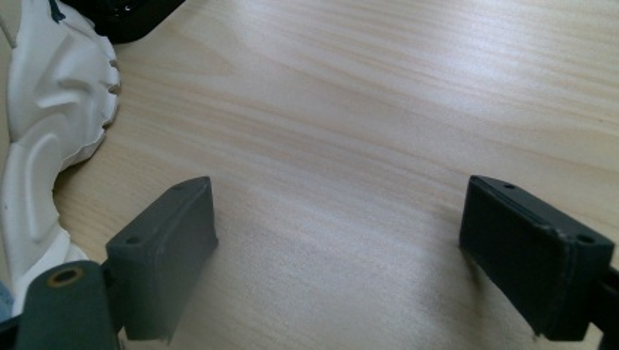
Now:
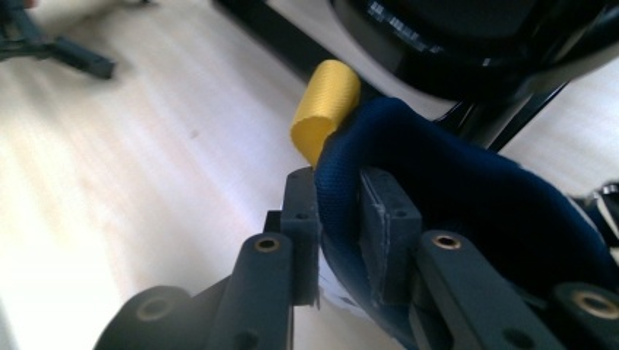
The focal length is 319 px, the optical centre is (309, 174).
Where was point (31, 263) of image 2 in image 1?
out of view
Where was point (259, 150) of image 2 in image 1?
out of view
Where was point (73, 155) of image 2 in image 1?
out of view
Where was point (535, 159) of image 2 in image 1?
out of view
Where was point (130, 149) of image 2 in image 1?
out of view
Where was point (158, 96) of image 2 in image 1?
out of view
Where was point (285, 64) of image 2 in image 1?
out of view
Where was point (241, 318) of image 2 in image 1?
on the gripper
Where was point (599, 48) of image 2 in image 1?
out of view
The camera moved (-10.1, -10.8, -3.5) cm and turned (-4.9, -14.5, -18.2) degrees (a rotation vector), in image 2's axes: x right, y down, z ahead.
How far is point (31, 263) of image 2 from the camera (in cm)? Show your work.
Match in image 1: out of view, so can't triangulate
Estimated depth: about 19.7 cm
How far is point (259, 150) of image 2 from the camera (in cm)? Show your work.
Match in image 1: out of view, so can't triangulate
Estimated depth: about 21.7 cm
